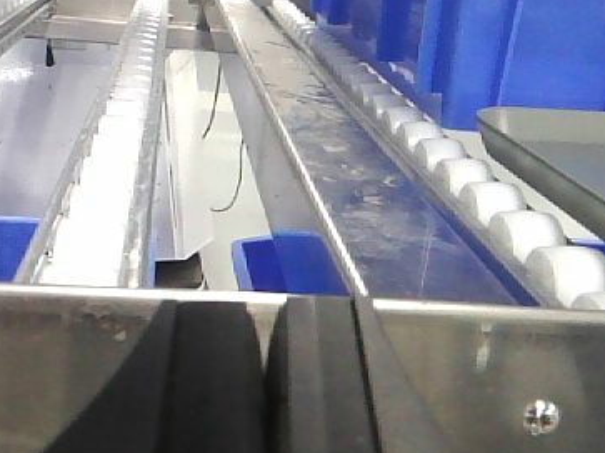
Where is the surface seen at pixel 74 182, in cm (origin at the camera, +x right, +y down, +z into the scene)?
(-8.7, -1.7, 31.0)

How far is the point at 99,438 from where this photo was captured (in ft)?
0.263

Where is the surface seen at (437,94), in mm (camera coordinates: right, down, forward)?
(76, -75, 464)

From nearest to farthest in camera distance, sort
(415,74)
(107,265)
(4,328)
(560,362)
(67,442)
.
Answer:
(67,442)
(4,328)
(560,362)
(107,265)
(415,74)

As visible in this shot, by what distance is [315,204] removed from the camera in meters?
0.293

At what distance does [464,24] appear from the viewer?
1.393 ft

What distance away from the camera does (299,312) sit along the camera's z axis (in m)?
0.106

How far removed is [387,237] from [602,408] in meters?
0.097

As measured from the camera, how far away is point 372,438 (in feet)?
0.276

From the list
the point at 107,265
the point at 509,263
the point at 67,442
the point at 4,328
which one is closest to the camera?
the point at 67,442

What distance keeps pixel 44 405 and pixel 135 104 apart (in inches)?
10.90

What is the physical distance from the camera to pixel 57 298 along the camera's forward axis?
17.3 cm

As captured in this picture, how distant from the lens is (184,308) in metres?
0.108

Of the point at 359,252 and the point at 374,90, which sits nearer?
the point at 359,252

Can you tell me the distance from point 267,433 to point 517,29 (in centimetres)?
37.4

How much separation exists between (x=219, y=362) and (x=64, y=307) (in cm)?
8.7

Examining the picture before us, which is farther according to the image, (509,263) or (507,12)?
(507,12)

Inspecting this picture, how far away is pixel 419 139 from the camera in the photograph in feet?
1.383

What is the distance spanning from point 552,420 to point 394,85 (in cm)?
37.7

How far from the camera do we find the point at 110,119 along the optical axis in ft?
1.298

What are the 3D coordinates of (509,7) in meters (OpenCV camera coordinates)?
(0.106, -0.113, 0.420)

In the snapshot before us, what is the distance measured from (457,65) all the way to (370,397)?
36.6 centimetres

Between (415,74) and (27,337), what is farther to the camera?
(415,74)
